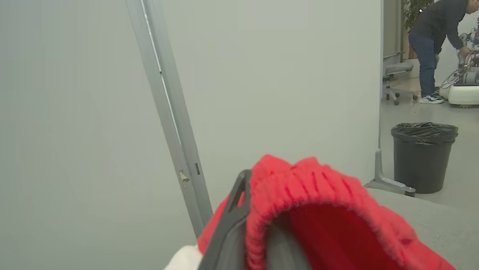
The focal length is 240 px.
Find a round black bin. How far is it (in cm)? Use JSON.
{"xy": [424, 157], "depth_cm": 111.7}
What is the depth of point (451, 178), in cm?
138.8
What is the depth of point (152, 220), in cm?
60.9
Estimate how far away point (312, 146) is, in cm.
92.7
